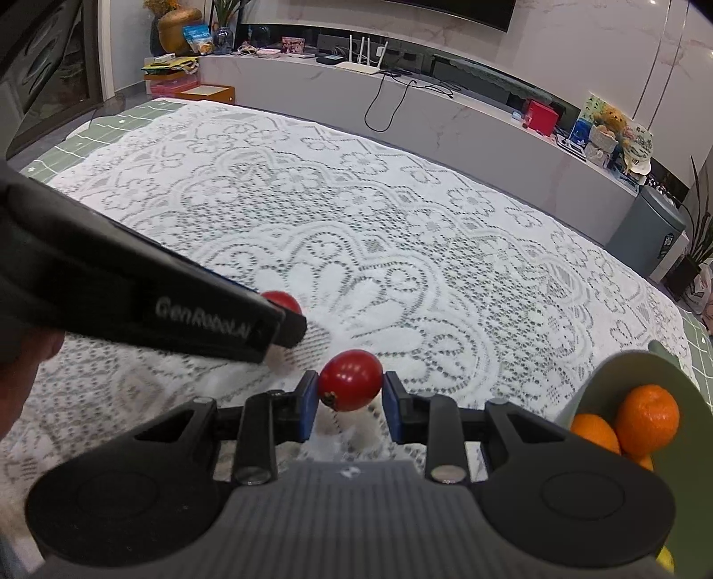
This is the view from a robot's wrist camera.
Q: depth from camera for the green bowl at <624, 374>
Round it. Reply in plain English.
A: The z-distance from the camera to the green bowl at <624, 374> is 14 cm.
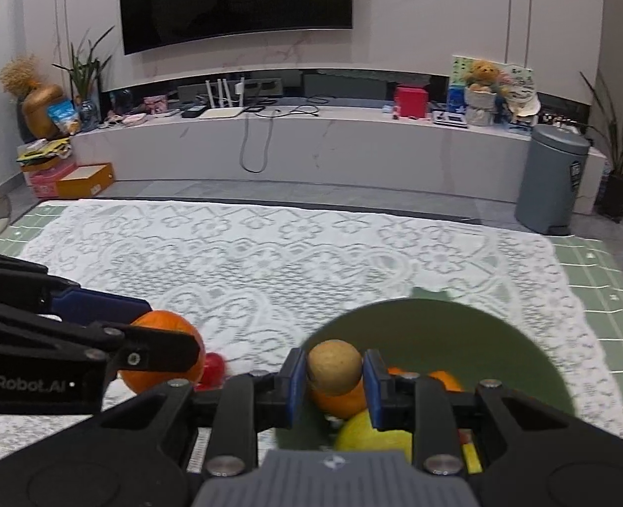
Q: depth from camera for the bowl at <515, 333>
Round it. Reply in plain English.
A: The z-distance from the camera to the bowl at <515, 333> is 24 cm.
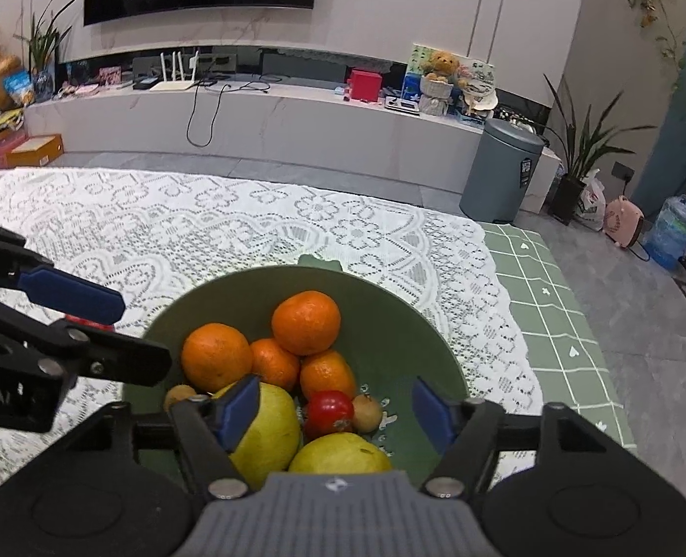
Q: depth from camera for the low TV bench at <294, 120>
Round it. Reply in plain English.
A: The z-distance from the camera to the low TV bench at <294, 120> is 144 cm.
